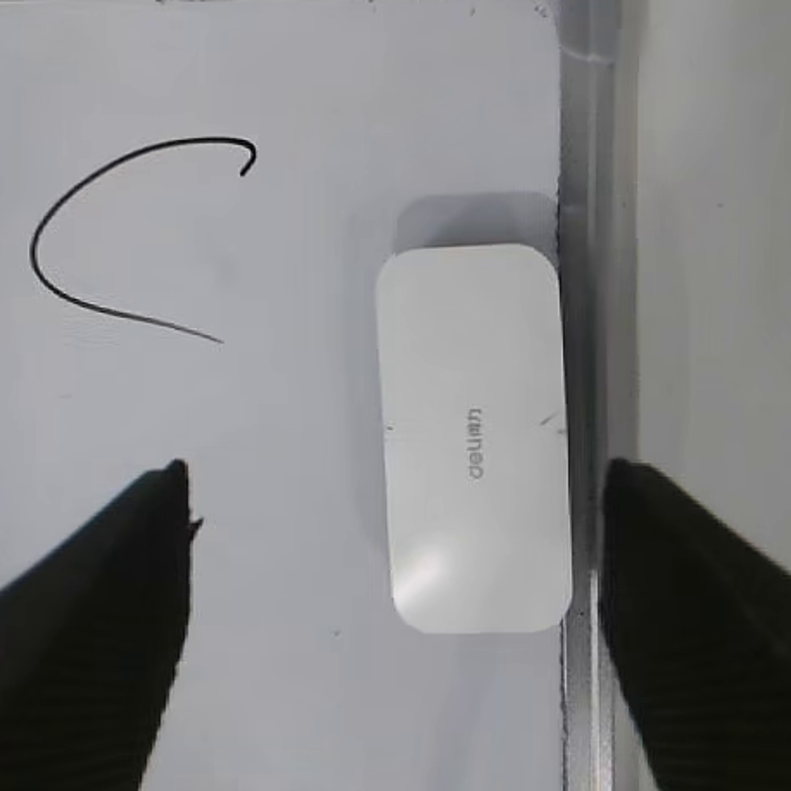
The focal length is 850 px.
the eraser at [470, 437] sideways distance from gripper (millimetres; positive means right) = 30
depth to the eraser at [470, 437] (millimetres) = 288
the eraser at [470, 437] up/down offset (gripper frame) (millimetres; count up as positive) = -75
